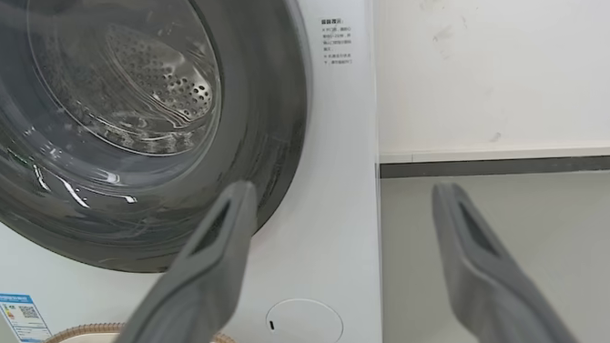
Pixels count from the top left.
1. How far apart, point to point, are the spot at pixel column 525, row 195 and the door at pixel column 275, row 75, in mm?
Close to 836 mm.
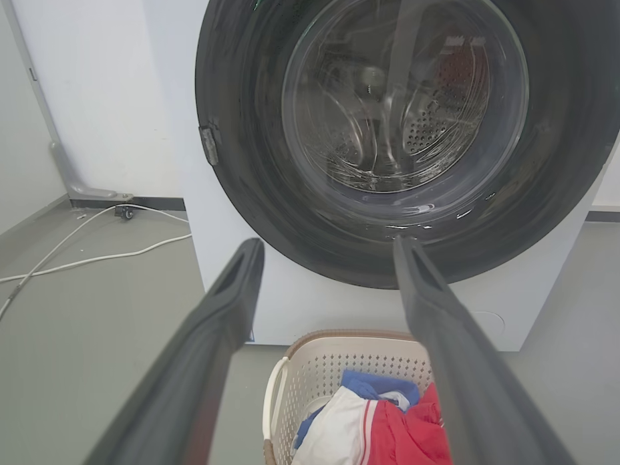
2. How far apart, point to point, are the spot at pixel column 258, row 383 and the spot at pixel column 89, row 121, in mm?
Close to 983 mm.
